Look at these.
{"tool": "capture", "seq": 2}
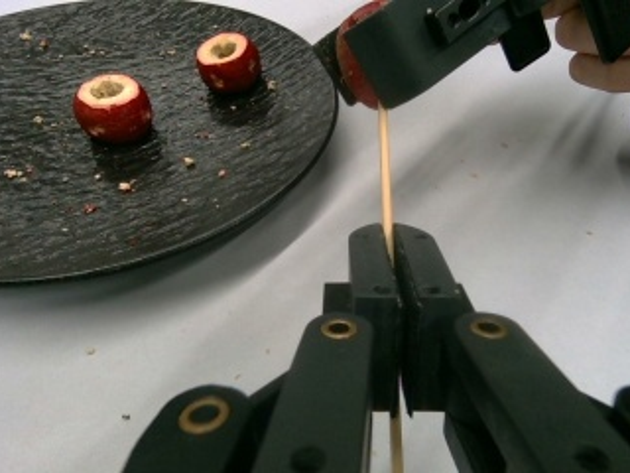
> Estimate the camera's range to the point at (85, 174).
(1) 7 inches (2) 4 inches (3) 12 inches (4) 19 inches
(1) 7 inches
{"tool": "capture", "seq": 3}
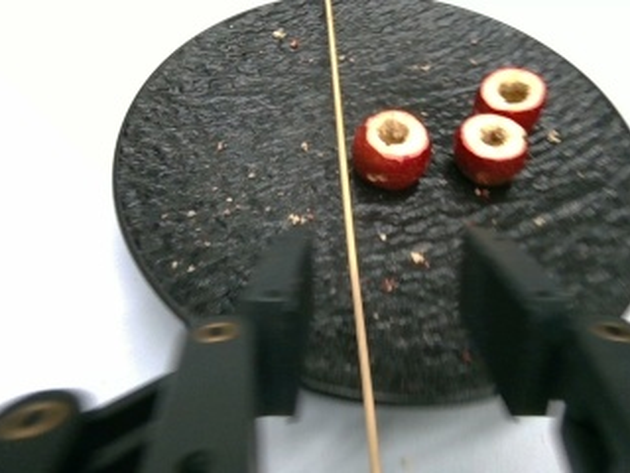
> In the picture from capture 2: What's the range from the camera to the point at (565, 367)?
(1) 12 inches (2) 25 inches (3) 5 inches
(3) 5 inches
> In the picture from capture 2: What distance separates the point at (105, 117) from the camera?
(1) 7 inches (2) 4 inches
(1) 7 inches
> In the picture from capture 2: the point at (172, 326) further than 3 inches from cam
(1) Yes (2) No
(1) Yes
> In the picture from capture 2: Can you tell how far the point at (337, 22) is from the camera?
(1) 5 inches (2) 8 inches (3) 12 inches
(3) 12 inches
